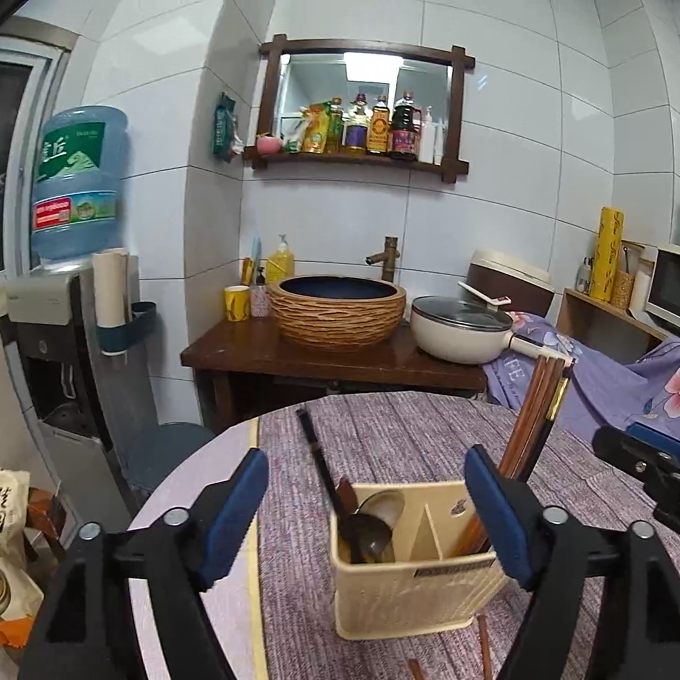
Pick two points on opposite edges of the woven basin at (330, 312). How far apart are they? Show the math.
Physical span ≈ 33.3 cm
Edges: (274, 312), (402, 312)
Span in pixels = 402 − 274 = 128 px
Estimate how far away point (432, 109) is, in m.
0.917
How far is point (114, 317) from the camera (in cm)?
56.9
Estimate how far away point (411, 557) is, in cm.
24.8
